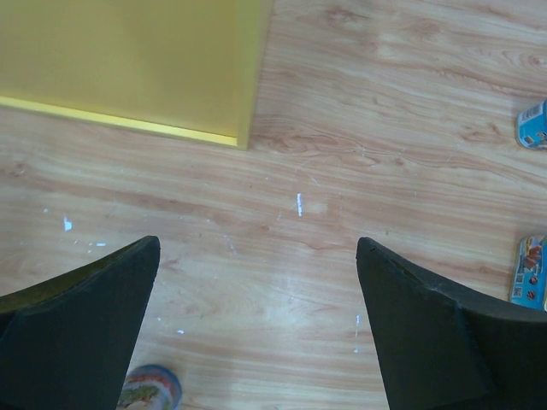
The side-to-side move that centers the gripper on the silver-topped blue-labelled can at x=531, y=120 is 32.5 centimetres right.
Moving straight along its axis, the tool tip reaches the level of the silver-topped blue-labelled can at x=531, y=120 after 25.7 centimetres.
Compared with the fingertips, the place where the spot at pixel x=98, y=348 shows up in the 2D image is lower.
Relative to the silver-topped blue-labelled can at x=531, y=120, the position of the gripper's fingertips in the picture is lower.
